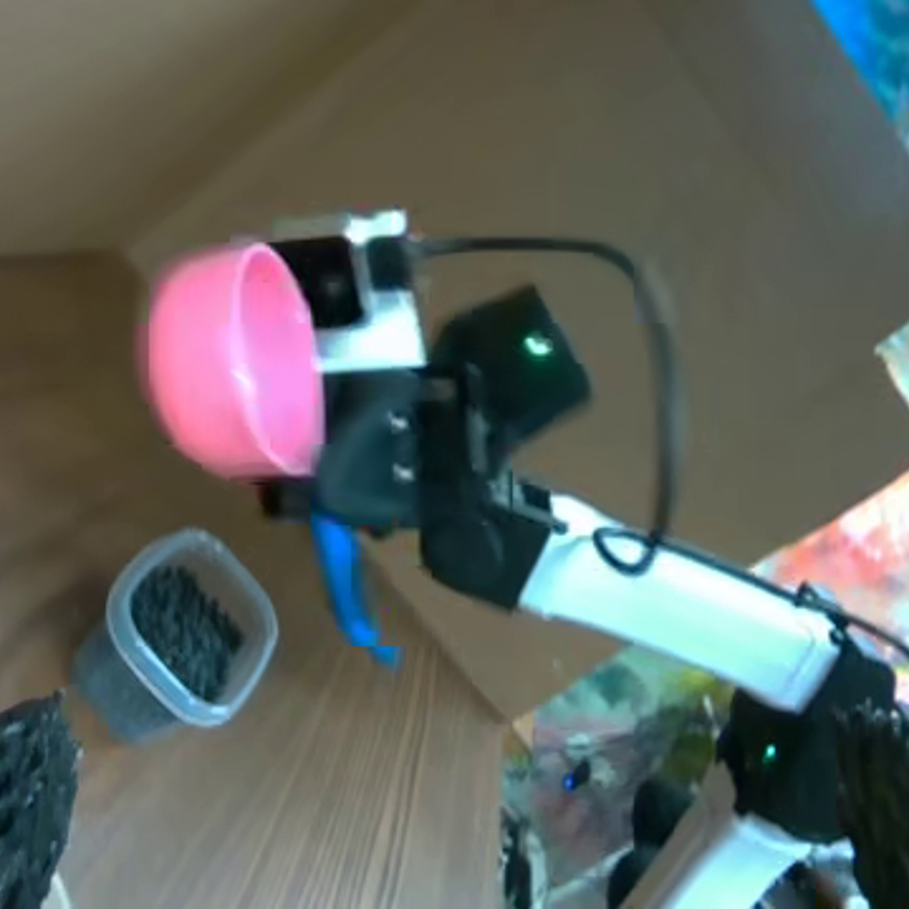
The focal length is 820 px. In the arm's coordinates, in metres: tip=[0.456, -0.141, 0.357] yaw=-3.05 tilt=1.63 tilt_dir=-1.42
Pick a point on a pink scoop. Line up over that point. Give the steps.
Pink scoop: at (233, 362)
Going straight down, the gripper lands: left of the image
Error right in the image ≈ -0.048 m (measured in the arm's xy plane; from this camera angle, the point appears right of the landing spot)
Error up in the image ≈ 0.156 m
Image right, in the arm's axes = (cos(yaw), sin(yaw)) = (cos(-3.05), sin(-3.05)) = (-0.996, -0.091)
Image up, in the arm's axes = (-sin(yaw), cos(yaw)) = (0.091, -0.996)
Move = error right × image right + error up × image up = -0.048 × (-0.996, -0.091) + 0.156 × (0.091, -0.996) = (0.062, -0.151) m
New position = tip + move = (0.456, -0.141) + (0.062, -0.151) = (0.518, -0.292) m
Distance to move = √(0.062² + (-0.151)²) = 0.163 m
Lined up before moving (within 0.02 m)? 0.163 ≥ 0.02, so no
